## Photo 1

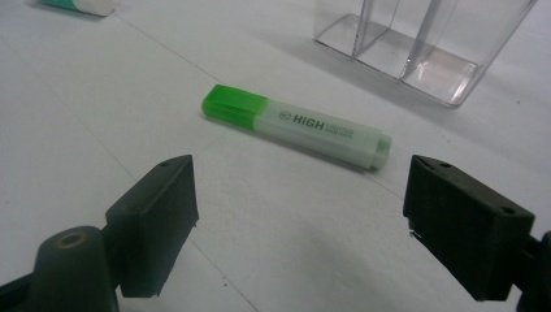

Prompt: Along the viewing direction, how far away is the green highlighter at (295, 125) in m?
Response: ~0.173m.

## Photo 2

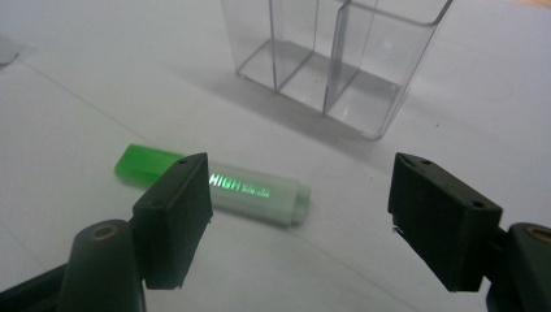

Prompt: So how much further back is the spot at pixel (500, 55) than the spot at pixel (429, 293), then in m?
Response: ~0.089m.

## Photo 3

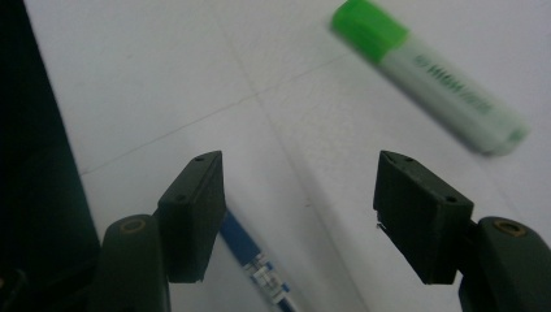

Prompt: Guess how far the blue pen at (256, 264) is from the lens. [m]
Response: ~0.133m.

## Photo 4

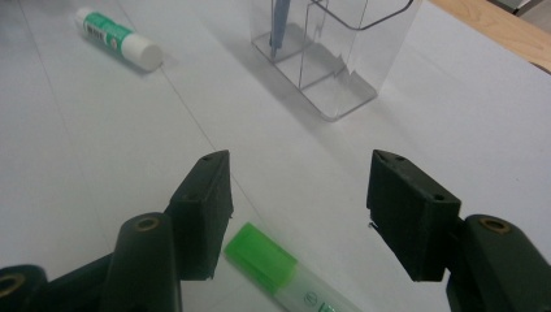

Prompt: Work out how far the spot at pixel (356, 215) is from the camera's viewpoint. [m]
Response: ~0.193m.

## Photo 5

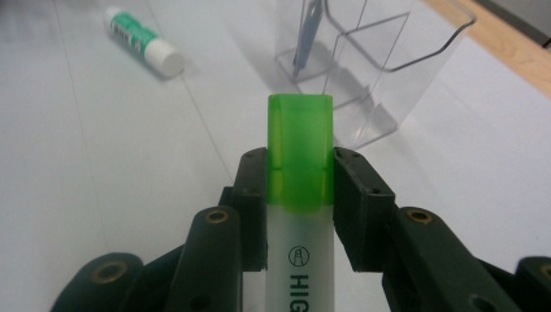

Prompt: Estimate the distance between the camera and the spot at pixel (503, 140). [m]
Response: ~0.237m.

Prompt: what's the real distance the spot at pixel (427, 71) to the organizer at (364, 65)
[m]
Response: ~0.041m.

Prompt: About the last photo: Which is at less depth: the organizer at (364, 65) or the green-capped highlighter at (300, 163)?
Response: The green-capped highlighter.

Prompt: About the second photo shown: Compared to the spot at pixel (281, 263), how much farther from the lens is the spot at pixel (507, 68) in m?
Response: ~0.070m.

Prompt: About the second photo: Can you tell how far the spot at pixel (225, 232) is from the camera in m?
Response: ~0.164m.

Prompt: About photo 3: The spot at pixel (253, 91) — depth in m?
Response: ~0.167m.

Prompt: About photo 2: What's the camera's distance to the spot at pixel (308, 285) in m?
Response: ~0.147m.

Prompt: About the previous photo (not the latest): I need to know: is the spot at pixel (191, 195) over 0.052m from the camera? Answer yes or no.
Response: Yes.

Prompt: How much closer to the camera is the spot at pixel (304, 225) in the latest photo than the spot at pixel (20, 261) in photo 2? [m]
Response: 0.071m.

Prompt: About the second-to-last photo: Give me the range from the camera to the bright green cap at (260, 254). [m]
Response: ~0.165m.

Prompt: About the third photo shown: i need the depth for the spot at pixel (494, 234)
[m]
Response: ~0.063m.

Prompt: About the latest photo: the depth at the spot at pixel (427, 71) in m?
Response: ~0.170m.

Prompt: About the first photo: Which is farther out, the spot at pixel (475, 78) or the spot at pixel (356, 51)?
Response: The spot at pixel (356, 51).

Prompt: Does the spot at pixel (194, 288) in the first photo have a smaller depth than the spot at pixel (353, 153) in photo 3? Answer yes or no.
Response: Yes.

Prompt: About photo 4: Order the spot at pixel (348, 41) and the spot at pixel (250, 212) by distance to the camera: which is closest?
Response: The spot at pixel (348, 41).

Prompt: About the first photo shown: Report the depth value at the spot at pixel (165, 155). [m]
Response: ~0.181m.

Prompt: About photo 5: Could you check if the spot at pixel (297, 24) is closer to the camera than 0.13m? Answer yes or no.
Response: No.

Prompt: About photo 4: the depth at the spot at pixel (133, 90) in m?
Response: ~0.251m.

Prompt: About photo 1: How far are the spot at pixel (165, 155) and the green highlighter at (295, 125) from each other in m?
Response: ~0.085m.

